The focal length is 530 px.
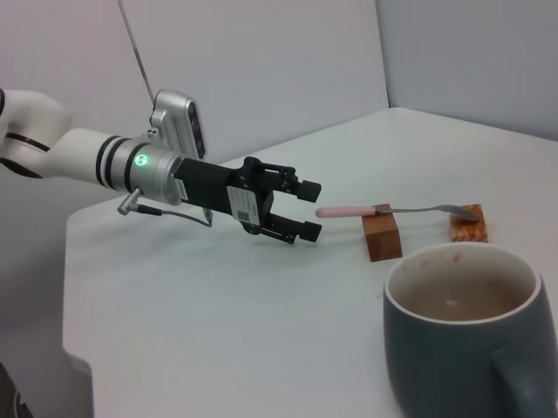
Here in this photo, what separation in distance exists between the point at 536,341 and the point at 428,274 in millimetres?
74

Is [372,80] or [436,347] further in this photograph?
[372,80]

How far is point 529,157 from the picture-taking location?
0.632 metres

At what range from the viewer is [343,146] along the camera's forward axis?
2.716ft

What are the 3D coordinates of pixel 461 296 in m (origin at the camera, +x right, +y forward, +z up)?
(0.106, 0.319, -0.052)

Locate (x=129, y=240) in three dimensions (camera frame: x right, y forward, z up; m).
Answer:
(-0.195, 0.666, -0.039)

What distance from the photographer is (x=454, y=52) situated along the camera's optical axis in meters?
0.773

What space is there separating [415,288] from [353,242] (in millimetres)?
218

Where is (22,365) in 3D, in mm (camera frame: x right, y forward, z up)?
(-436, 886, -259)

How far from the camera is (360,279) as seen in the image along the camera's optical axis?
469 mm

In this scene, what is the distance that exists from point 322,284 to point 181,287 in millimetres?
146

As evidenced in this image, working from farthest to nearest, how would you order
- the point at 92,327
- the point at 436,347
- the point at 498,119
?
1. the point at 498,119
2. the point at 92,327
3. the point at 436,347

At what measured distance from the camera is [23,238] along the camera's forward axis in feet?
2.676

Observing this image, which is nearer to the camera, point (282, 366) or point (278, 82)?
point (282, 366)

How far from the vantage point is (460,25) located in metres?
0.742

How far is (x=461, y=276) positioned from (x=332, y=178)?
40.6cm

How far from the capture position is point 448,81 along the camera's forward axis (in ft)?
2.653

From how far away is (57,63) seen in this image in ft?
2.466

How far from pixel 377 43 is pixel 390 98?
10.2 cm

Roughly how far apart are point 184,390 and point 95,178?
25.7 cm

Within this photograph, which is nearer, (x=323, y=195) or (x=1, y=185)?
(x=323, y=195)

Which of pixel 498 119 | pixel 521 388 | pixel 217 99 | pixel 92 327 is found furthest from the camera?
pixel 217 99

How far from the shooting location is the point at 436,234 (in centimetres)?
51.2
